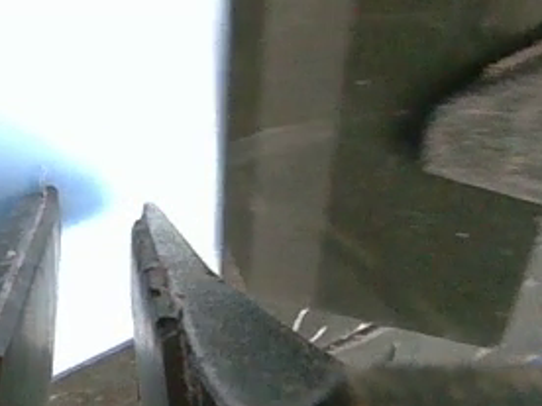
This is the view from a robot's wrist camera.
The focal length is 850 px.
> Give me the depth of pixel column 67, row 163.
about 13.9 cm
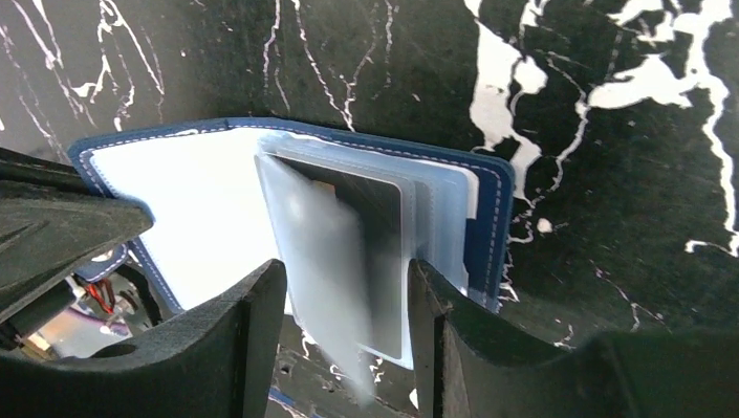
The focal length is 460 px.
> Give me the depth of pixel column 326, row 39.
about 13.1 cm
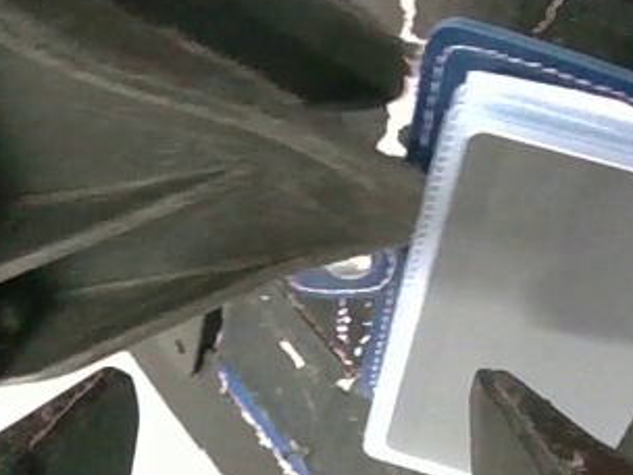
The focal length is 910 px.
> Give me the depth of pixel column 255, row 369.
about 33.1 cm
